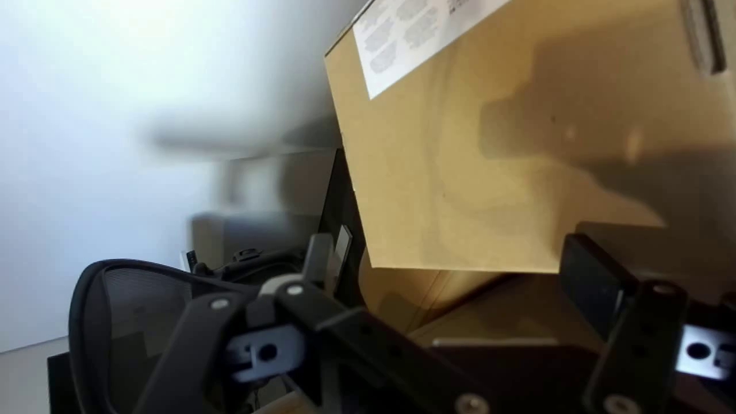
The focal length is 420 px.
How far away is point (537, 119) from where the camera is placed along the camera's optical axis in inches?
6.49

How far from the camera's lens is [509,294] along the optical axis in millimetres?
286

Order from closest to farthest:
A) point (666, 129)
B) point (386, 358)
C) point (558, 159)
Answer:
point (386, 358)
point (666, 129)
point (558, 159)

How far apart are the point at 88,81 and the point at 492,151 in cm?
137.0

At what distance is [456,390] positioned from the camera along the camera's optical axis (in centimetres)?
7.2

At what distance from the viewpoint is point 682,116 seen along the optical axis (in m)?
0.122

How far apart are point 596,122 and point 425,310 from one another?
19.2 cm

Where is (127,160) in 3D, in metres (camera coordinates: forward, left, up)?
(1.462, 0.842, 0.164)

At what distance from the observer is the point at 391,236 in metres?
0.275

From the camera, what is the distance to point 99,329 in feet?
2.937

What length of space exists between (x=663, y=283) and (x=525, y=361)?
0.059 metres

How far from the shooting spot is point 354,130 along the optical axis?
0.295 m

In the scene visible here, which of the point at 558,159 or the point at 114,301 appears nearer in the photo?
the point at 558,159

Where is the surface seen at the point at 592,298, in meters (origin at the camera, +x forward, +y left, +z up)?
(0.139, -0.073, -0.030)

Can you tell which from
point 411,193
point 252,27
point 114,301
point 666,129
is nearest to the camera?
point 666,129

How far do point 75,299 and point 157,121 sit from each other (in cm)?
68.7

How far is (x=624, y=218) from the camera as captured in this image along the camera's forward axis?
5.59 inches

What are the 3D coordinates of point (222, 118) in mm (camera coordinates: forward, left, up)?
(1519, 531, 324)

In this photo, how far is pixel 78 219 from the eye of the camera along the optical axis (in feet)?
4.999

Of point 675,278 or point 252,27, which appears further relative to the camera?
point 252,27

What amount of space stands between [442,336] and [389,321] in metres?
0.084

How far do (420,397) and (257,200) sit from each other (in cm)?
192.3

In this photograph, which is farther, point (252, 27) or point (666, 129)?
point (252, 27)
